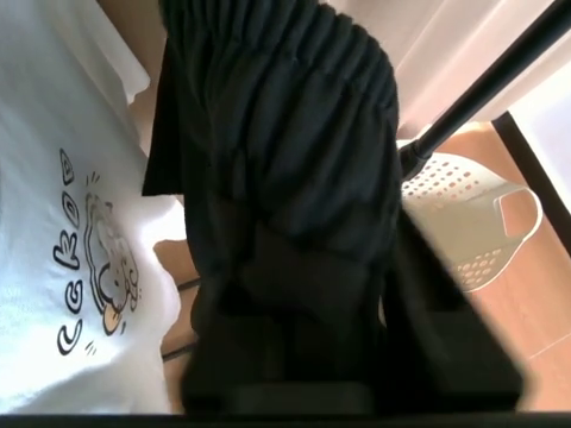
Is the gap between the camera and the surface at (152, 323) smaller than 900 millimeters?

yep

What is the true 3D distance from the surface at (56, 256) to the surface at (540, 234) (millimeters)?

Best guess: 1475 millimeters.

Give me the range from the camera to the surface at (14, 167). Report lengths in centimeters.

The depth is 25 centimeters.

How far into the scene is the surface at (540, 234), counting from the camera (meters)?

I'd say 1.31 meters.

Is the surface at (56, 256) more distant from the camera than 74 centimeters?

nope

